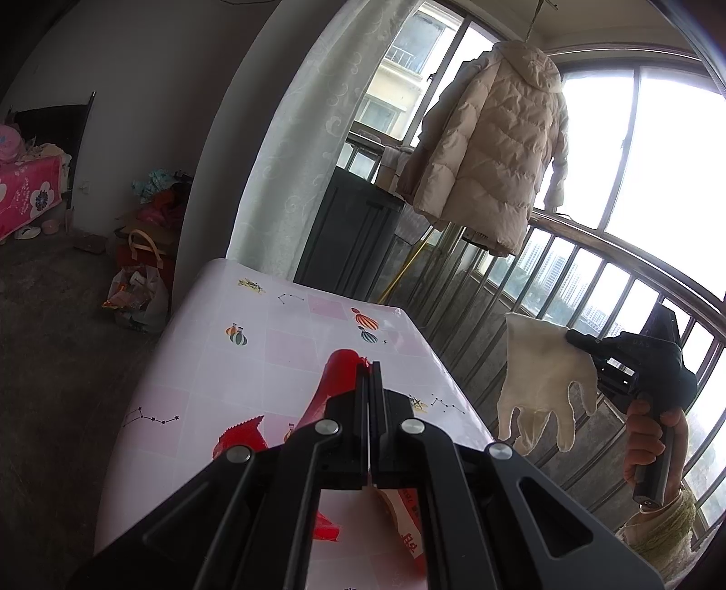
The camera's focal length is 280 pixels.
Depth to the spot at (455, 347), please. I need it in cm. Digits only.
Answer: 150.8
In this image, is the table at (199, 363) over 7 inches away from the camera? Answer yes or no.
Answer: yes
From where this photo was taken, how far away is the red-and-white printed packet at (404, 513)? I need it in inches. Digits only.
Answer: 9.3
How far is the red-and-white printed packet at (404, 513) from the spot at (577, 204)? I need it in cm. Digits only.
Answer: 151.3
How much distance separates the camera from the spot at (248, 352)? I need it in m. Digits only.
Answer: 0.414
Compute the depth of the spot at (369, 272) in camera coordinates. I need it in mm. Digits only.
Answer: 1186
